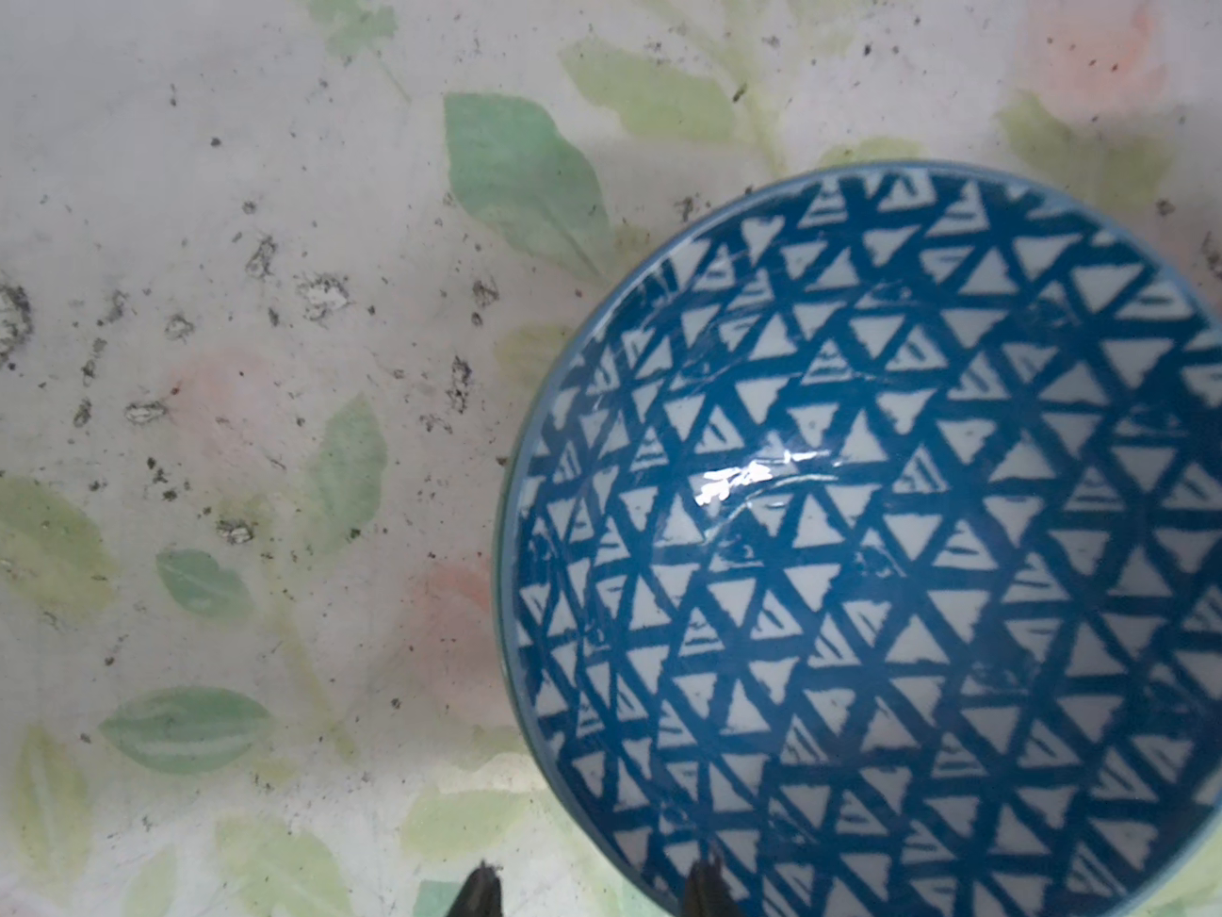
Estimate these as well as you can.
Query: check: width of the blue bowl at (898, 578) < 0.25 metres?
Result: yes
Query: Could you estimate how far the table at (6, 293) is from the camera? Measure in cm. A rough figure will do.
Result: 14 centimetres
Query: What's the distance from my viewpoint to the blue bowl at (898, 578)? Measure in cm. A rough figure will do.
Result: 14 centimetres
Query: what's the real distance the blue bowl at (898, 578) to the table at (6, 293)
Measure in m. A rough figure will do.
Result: 0.21 metres
